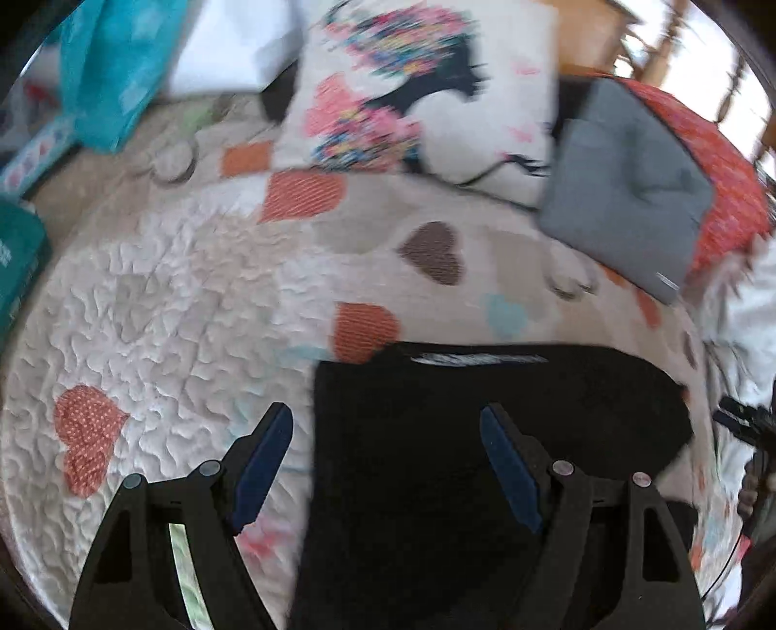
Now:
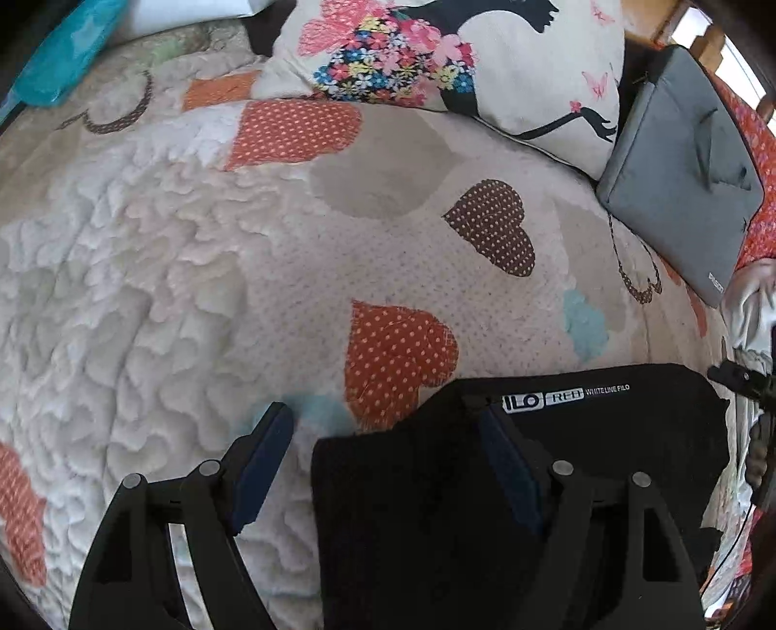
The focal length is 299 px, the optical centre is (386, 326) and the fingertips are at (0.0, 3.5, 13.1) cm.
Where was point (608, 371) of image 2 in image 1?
[525, 346]
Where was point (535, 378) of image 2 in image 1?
[456, 346]
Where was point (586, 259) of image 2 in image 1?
[512, 270]
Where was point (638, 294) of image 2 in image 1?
[563, 294]
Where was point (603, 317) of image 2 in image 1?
[523, 310]
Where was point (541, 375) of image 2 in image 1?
[462, 345]
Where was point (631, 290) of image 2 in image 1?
[555, 291]
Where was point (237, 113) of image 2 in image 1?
[264, 183]
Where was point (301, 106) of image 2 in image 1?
[306, 178]
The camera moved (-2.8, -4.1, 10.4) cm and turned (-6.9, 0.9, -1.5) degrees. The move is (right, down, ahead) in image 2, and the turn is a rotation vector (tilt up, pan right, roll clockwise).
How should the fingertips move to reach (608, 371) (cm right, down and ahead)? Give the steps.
Same point in image 1: (525, 346)
Lens distortion: too large to triangulate
Depth by eye ≈ 16.6 cm
Right of the camera ≈ 15.6 cm
Down from the camera ≈ 3.2 cm
Offset = (right, down, depth) - fingertips = (15.6, 3.2, 16.6) - (0.0, 3.5, 13.1) = (15.6, -0.3, 3.5) cm
Would closing now pinch that exact spot? no
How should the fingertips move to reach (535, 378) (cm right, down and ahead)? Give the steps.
Same point in image 1: (456, 346)
Lens distortion: too large to triangulate
Depth by eye ≈ 15.1 cm
Right of the camera ≈ 8.3 cm
Down from the camera ≈ 2.9 cm
Offset = (right, down, depth) - fingertips = (8.3, 2.9, 15.1) - (0.0, 3.5, 13.1) = (8.3, -0.6, 2.0) cm
Would closing now pinch that exact spot? no
